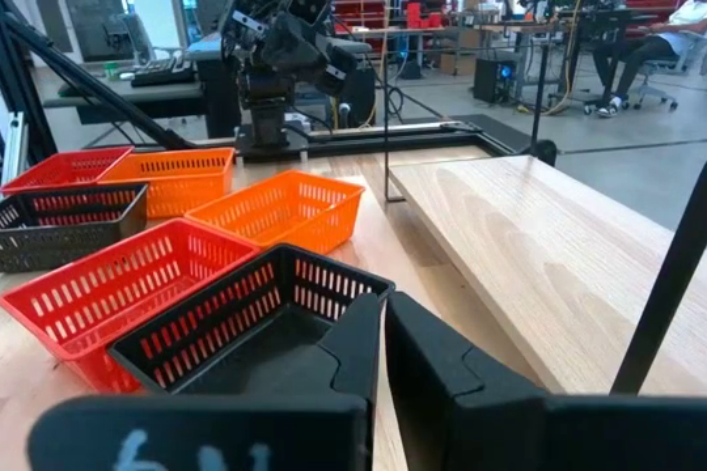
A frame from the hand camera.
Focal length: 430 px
Query: If one sentence says the red basket at (x=93, y=300) is not left of centre and another says the red basket at (x=93, y=300) is not right of centre, which sentence is wrong, the first or the second?
A. the first
B. the second
Result: A
Query: Which side of the black basket at (x=43, y=228) do I nudge, right or left, so it ends up farther from the middle of the image?
A. left
B. right
Result: B
